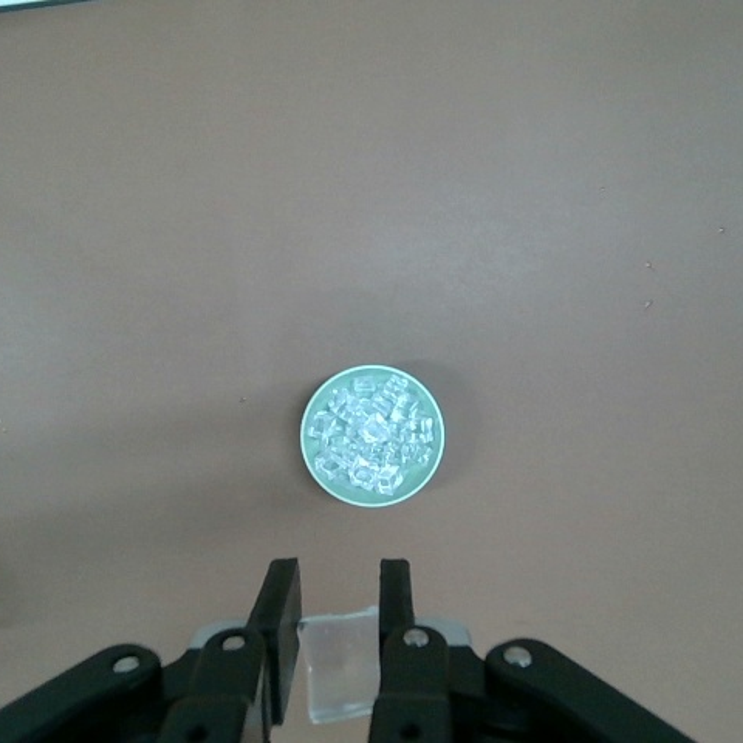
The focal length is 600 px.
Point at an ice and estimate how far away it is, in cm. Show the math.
Location: (375, 435)
Endpoints: (317, 472), (419, 405)
Span in the image = √((419 − 317)² + (472 − 405)²) = 122 px
Actual span ≈ 11.6 cm
Distance from the camera = focal length × actual span / span in the image = 600 × 11.6 / 122 = 57.0 cm
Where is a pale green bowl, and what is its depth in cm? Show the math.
Location: (316, 472)
Endpoints: (301, 436), (445, 436)
Span in the image = 445 − 301 = 144 px
Actual span ≈ 13.5 cm
Distance from the camera = focal length × actual span / span in the image = 600 × 13.5 / 144 = 56.2 cm
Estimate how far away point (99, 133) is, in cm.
58.1
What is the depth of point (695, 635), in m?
0.635
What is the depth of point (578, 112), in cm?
58.3
